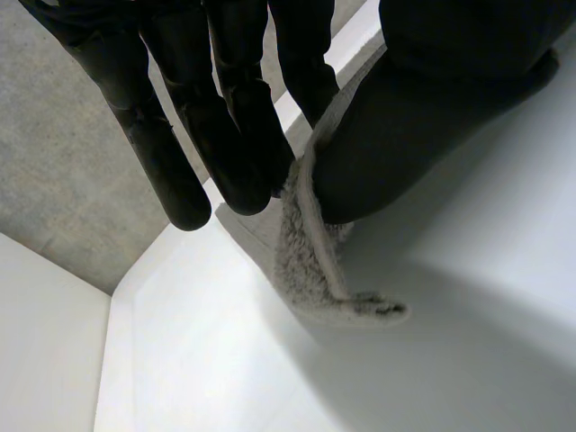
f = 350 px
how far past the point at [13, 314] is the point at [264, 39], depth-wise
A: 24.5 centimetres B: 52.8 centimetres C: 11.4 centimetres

A

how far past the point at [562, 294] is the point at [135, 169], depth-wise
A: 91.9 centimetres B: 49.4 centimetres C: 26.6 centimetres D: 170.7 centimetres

B

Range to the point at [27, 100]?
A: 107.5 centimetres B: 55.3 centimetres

B

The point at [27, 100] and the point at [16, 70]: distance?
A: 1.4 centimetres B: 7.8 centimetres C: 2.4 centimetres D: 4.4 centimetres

D

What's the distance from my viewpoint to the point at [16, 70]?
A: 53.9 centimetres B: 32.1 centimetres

A

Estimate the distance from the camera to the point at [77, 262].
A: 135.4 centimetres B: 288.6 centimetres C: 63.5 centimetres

C

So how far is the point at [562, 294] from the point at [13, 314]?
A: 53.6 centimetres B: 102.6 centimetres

A

